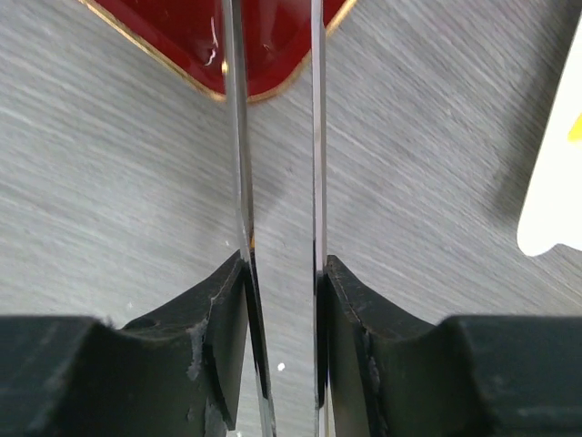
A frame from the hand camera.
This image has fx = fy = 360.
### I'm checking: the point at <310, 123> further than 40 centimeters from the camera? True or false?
False

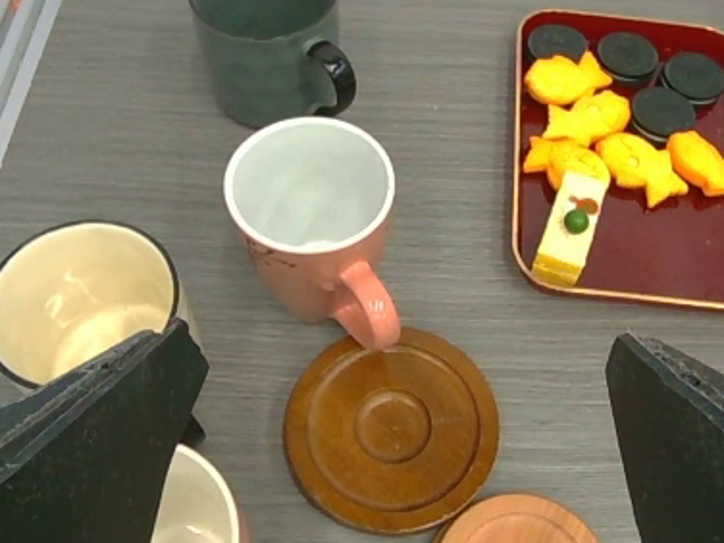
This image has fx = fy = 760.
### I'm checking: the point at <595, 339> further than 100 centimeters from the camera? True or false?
False

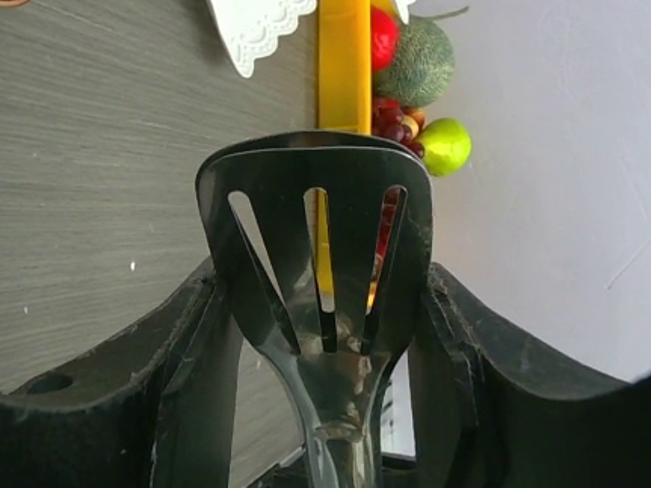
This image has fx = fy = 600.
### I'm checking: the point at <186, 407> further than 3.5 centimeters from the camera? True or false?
True

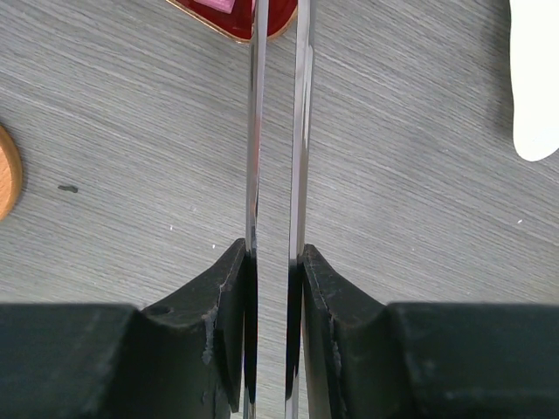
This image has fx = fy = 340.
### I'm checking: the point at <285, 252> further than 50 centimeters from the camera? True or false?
False

